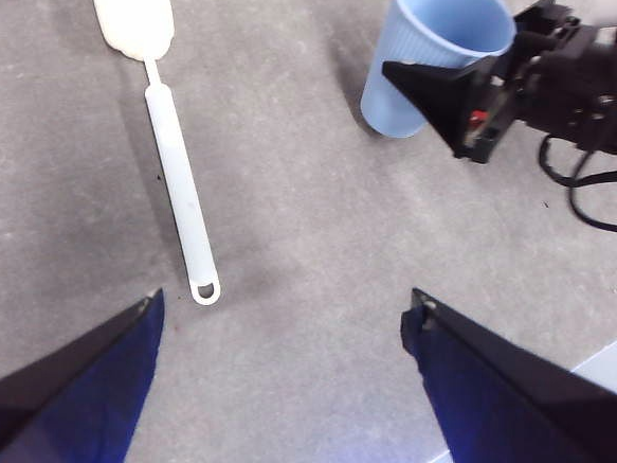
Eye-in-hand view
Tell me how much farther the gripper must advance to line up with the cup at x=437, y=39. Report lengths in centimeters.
~20.9 centimeters
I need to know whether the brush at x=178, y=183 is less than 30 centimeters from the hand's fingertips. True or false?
True
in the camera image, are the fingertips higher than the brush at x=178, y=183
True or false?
False
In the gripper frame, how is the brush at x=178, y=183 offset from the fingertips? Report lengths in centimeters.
Left 7.6 centimeters / down 3.0 centimeters / forward 20.7 centimeters
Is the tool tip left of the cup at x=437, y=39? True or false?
True
